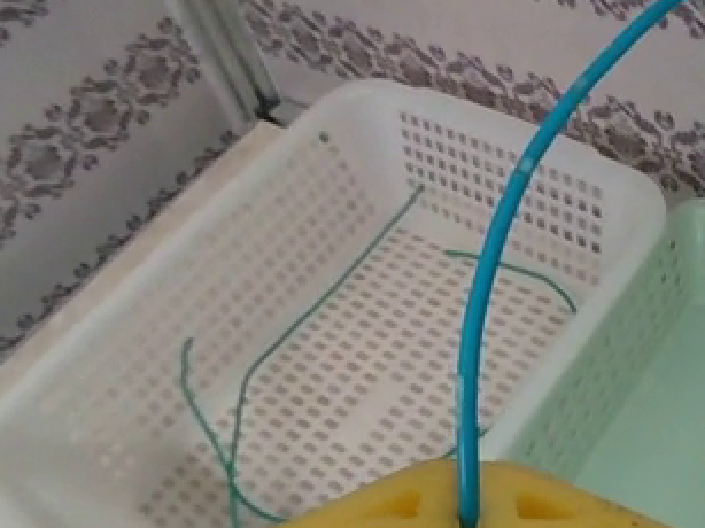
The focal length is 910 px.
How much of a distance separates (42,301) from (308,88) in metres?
0.286

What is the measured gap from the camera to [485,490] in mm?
85

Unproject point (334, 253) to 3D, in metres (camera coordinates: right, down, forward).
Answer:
(-0.012, -0.008, 0.654)

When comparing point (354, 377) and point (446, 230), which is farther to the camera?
point (446, 230)

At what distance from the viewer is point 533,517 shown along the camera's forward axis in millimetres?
81

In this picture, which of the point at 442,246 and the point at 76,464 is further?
the point at 442,246

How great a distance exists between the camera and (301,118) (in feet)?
2.025

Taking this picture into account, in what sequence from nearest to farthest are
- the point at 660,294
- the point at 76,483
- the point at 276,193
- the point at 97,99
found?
1. the point at 660,294
2. the point at 76,483
3. the point at 276,193
4. the point at 97,99

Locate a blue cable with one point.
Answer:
[520,180]

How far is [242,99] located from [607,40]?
0.423m

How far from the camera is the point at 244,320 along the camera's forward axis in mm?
622

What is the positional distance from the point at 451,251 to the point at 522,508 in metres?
0.555

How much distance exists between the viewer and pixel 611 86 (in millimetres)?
534

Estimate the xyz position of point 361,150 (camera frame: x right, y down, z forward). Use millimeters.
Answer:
(7, -81, 639)

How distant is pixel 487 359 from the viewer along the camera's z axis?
1.875 ft

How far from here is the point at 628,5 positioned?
1.561 feet

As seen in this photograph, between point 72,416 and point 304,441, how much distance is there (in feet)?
0.446

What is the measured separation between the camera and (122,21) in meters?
0.746
